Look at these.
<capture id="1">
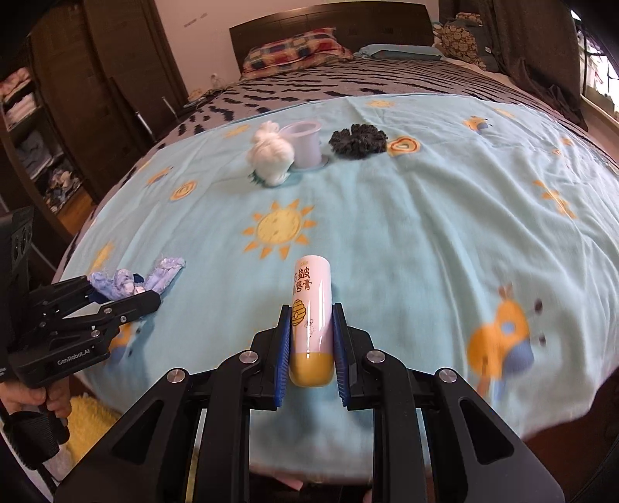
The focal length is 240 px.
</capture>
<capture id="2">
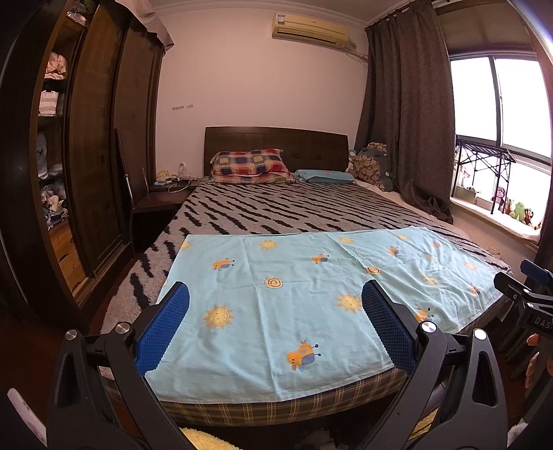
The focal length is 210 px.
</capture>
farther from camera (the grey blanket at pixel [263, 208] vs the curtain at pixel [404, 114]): the curtain
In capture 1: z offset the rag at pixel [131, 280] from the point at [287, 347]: 7 centimetres
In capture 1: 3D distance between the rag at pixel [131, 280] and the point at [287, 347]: 16 centimetres
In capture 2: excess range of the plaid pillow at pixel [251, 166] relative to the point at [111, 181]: 57 centimetres
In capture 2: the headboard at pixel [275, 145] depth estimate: 198 centimetres
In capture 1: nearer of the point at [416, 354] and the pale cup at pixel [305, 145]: the point at [416, 354]
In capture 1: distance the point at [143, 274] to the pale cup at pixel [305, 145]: 21 centimetres
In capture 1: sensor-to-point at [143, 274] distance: 20 centimetres
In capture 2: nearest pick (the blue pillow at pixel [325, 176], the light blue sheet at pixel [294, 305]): the light blue sheet
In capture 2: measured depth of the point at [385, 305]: 8 centimetres
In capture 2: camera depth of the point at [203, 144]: 190 centimetres
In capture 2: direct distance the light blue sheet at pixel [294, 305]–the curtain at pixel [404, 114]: 174 centimetres
